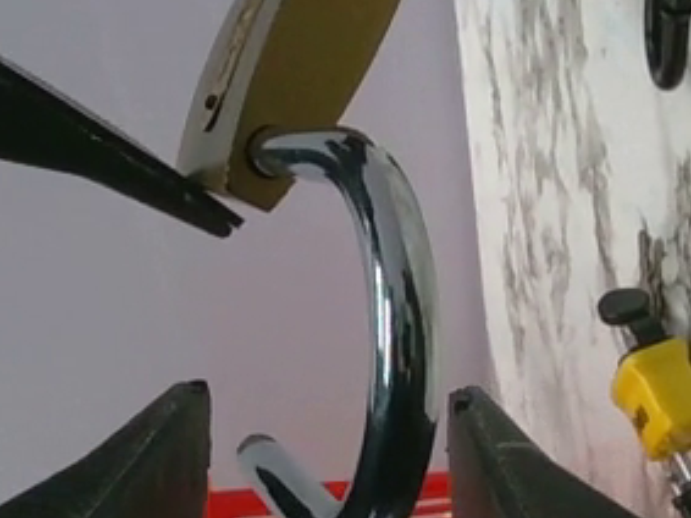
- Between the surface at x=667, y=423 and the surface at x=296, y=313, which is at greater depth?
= surface at x=296, y=313
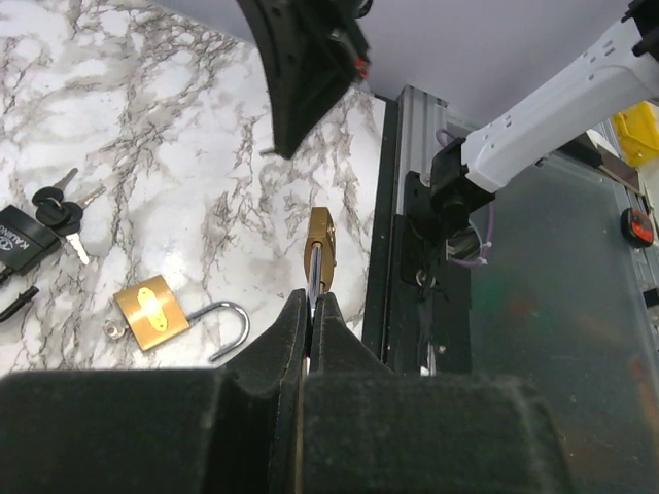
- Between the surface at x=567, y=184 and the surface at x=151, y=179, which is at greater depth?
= surface at x=567, y=184
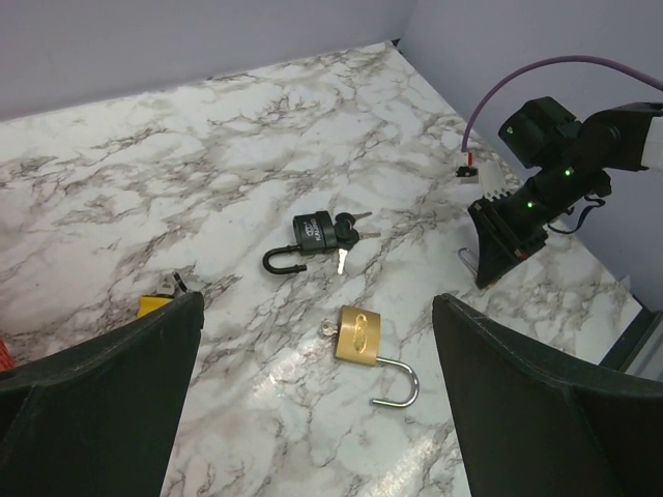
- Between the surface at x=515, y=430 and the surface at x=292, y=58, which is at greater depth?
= surface at x=292, y=58
